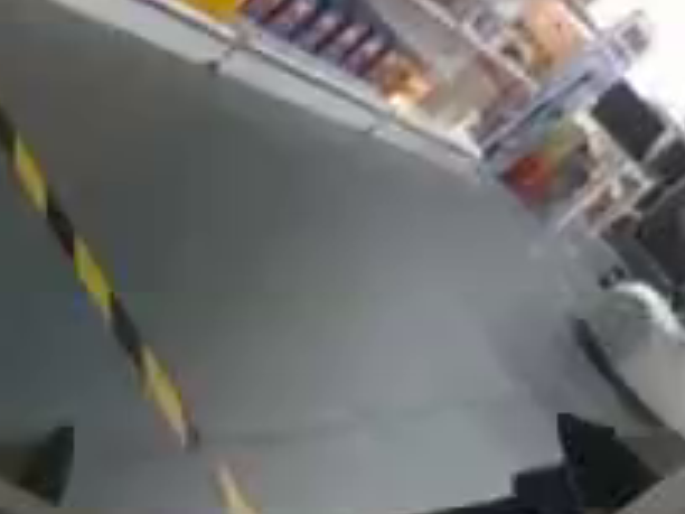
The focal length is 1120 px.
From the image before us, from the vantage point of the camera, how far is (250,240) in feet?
6.637

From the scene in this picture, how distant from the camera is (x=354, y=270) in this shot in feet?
7.891

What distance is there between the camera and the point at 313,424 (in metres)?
1.662

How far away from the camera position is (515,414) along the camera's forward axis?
2567 mm

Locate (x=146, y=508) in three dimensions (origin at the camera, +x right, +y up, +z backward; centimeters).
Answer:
(-20.7, -26.2, -117.5)

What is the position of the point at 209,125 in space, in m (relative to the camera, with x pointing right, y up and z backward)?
(-0.284, 0.279, -2.342)

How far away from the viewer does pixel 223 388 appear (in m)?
1.512

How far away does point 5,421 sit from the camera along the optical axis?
1.092 meters

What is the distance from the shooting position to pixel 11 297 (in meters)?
1.252

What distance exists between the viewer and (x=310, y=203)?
2.521 m

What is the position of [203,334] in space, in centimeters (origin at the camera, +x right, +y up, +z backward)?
(-20.0, -10.8, -158.5)

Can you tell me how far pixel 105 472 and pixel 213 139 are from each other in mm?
1233

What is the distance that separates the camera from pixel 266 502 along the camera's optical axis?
138.5cm

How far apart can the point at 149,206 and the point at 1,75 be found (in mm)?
308
